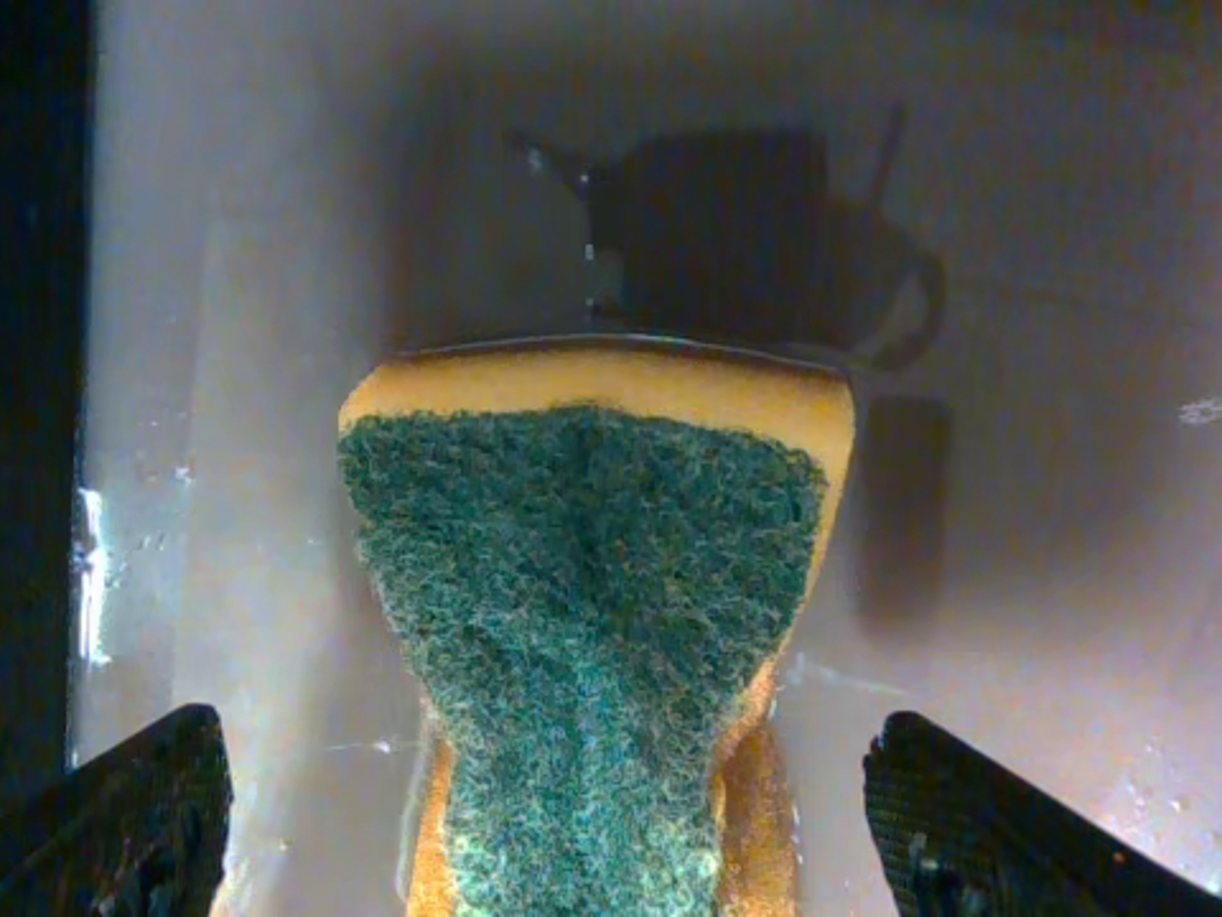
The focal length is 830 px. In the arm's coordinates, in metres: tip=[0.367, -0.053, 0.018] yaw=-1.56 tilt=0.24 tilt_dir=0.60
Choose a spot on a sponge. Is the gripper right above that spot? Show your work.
Sponge: at (596, 485)
Where the gripper would land: (540, 752)
Gap right in the image ≈ 0.006 m
Gap up in the image ≈ 0.034 m
Image right, in the arm's axes = (cos(yaw), sin(yaw)) = (cos(-1.56), sin(-1.56)) = (0.011, -1.000)
Image up, in the arm's axes = (-sin(yaw), cos(yaw)) = (1.000, 0.011)
Move = gap right · image right + gap up · image up = 0.006 · (0.011, -1.000) + 0.034 · (1.000, 0.011) = (0.034, -0.006) m
Target = tip + move = (0.367, -0.053) + (0.034, -0.006) = (0.401, -0.059) m
Distance to move = √(0.034² + (-0.006)²) = 0.035 m
Lined up (within 0.02 m)? 0.035 ≥ 0.02, so no
